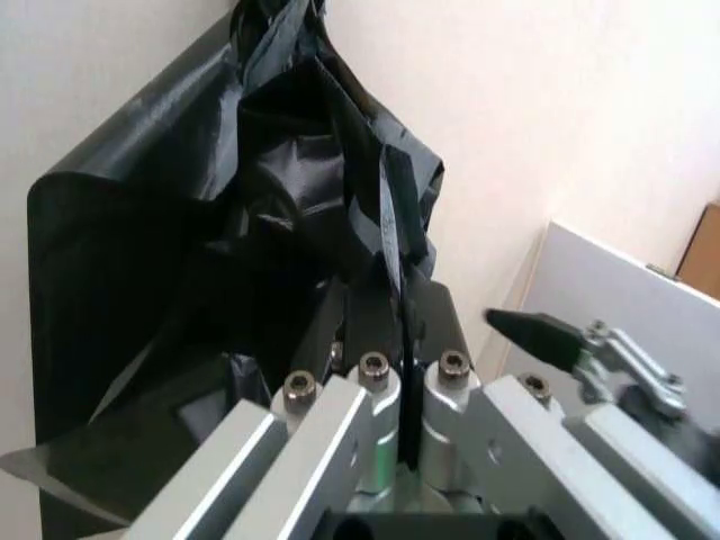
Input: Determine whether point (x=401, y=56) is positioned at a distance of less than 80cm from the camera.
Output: Yes
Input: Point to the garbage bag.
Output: (x=388, y=224)
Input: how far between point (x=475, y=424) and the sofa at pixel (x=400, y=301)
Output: There isn't a sofa in this view.
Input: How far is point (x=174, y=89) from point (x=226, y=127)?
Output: roughly 3.3cm
